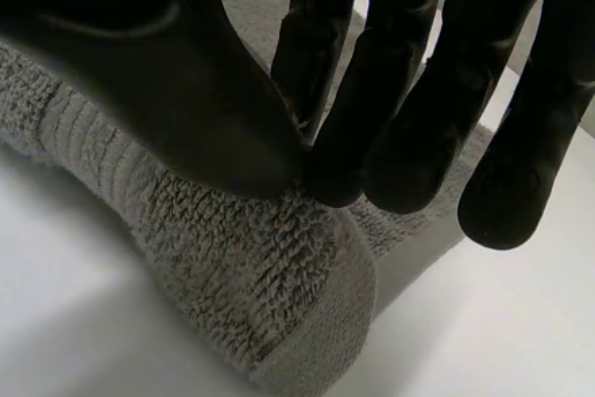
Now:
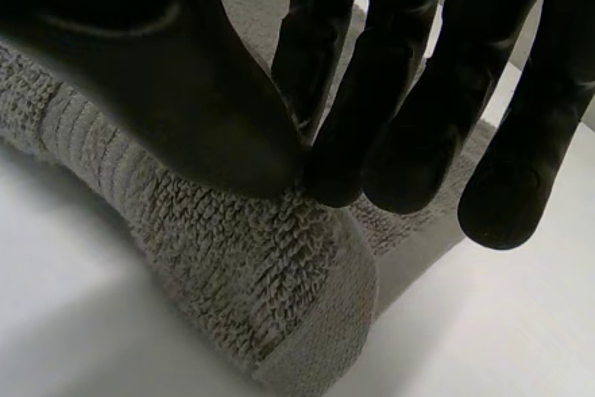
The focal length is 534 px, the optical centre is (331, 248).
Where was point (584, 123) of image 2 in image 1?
[582, 125]
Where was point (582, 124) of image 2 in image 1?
[580, 126]
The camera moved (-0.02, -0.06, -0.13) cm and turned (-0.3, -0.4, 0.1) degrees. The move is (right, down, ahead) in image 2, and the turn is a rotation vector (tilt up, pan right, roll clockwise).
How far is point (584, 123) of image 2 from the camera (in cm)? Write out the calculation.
In image 1: (582, 125)
Lens distortion: small
With the camera's turn undone = (582, 125) rotated by (0.3, 0.4, -0.1) degrees = (587, 121)
Parallax in x = 587 − 584 = 3 px, too small to triangulate
Estimated depth ≈ 64.8 cm
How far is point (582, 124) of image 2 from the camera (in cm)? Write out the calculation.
In image 1: (580, 126)
Lens distortion: small
With the camera's turn undone = (580, 126) rotated by (0.3, 0.4, -0.1) degrees = (585, 122)
Parallax in x = 585 − 582 = 3 px, too small to triangulate
Estimated depth ≈ 63.9 cm
